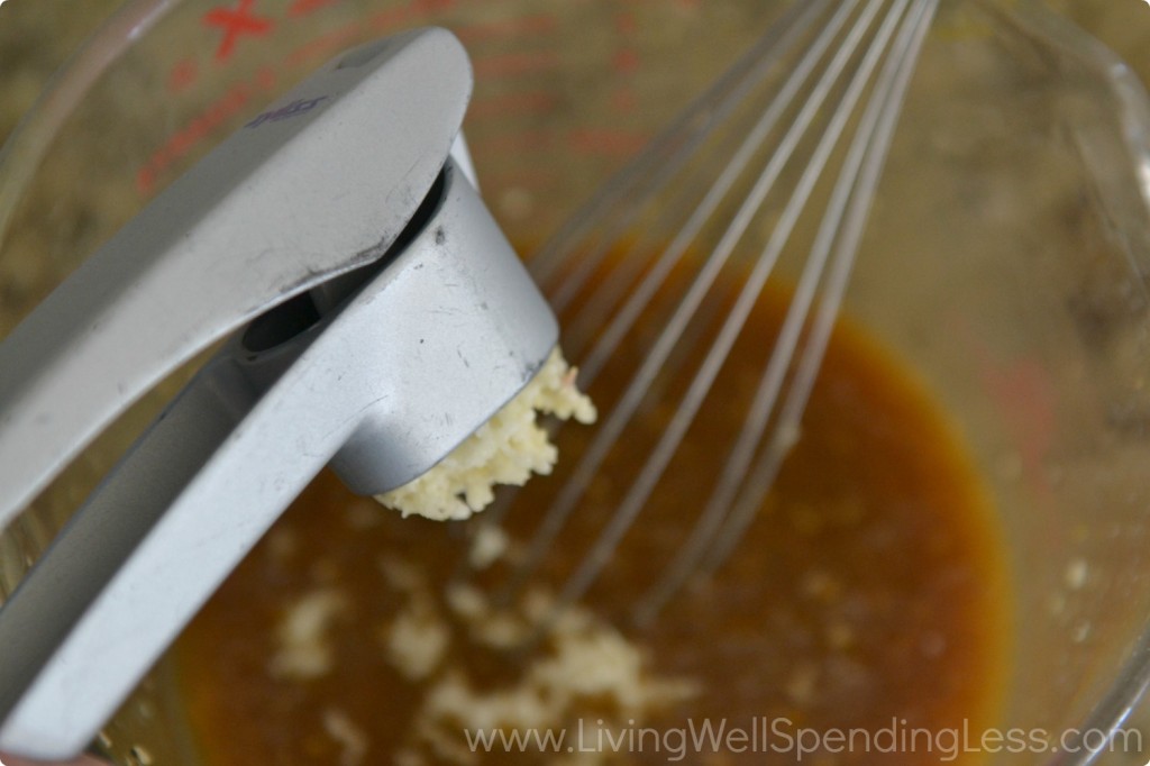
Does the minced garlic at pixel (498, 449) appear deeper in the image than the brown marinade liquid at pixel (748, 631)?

no

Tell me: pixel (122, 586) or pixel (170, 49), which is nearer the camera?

pixel (122, 586)

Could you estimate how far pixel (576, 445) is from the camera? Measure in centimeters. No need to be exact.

31 cm

